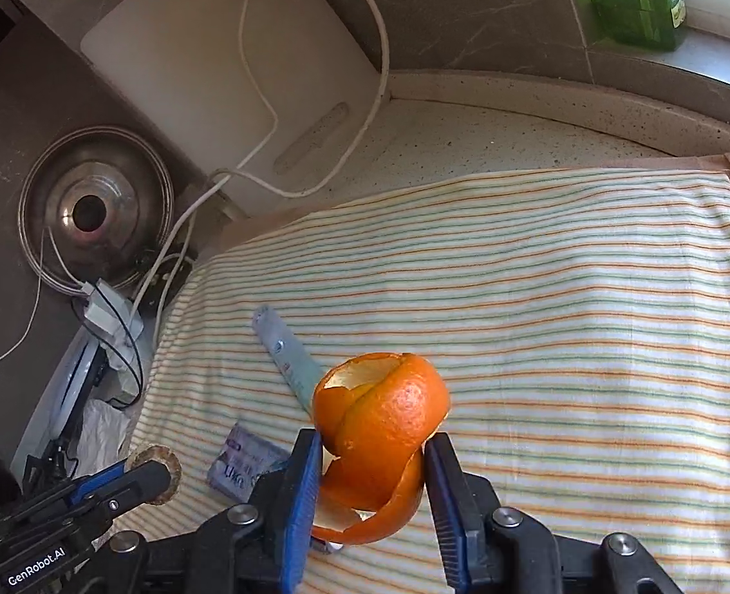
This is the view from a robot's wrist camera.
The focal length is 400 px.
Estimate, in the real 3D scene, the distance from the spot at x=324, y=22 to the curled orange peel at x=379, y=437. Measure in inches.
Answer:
20.9
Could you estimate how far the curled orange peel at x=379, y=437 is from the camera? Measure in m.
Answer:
0.107
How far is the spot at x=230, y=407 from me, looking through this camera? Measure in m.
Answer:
0.328
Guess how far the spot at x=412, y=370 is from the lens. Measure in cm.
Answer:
12.1
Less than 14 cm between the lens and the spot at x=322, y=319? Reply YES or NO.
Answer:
NO.
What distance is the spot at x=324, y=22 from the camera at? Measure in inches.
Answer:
17.3
